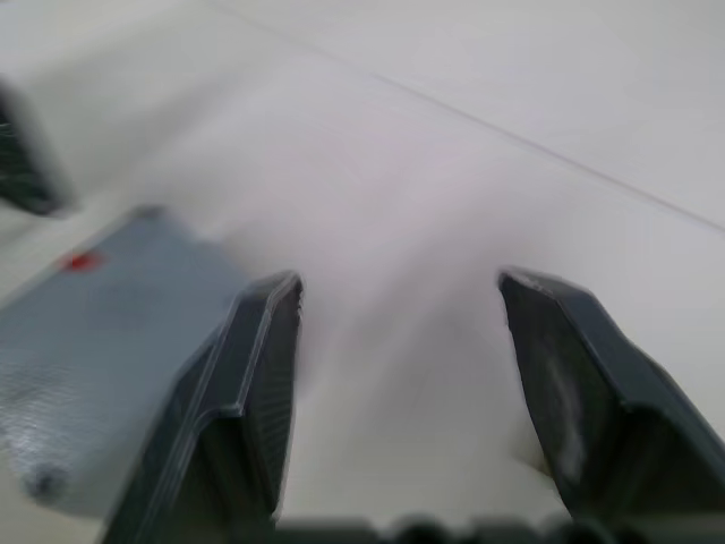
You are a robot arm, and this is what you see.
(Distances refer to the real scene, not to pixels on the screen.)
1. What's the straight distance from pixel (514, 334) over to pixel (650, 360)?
Approx. 33 mm.
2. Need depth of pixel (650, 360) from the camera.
Approx. 63 mm.
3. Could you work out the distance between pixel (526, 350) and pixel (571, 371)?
Approx. 20 mm.
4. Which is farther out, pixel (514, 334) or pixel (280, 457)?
Pixel (514, 334).
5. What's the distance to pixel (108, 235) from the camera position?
Approx. 157 mm.
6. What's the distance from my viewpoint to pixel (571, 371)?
Approx. 68 mm.
